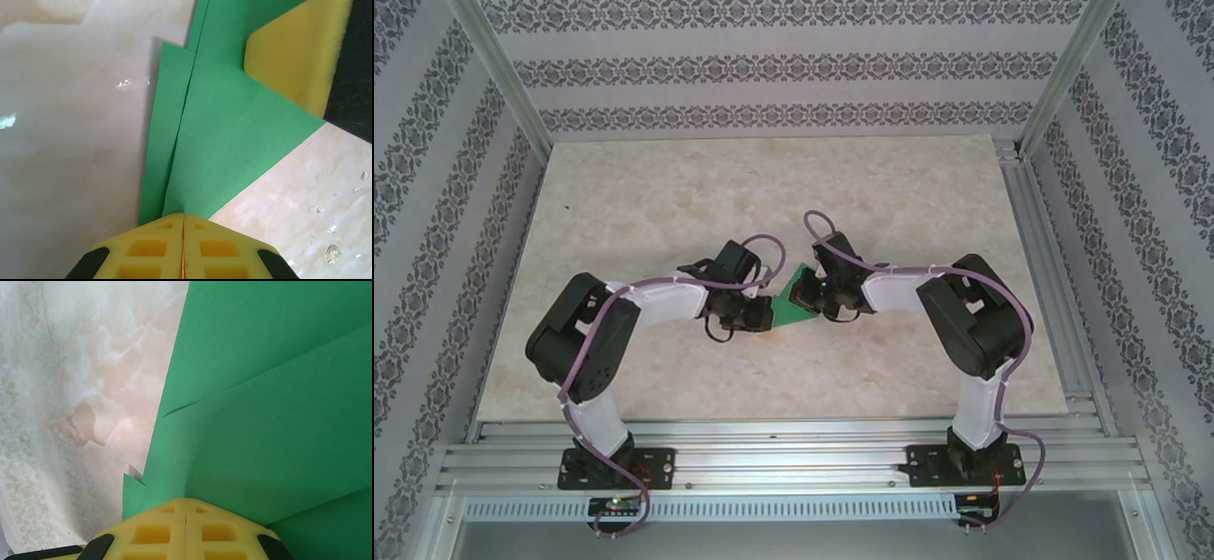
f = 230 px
From where this photo was taken, how far away is the paper seen at (273, 397), in cm?
Answer:
6.3 centimetres
Checking: how far is the paper seen at (273, 397) from the spot at (210, 471), in cm?
Answer:
3.5 centimetres
the depth at the spot at (10, 401), in cm?
Answer:
23.2 centimetres
Checking: how far is the spot at (96, 391) from my camera right now, in cm?
Answer:
11.9 centimetres
How far are the spot at (203, 375) and the spot at (146, 339) from each other, in cm?
Answer:
2.9 centimetres
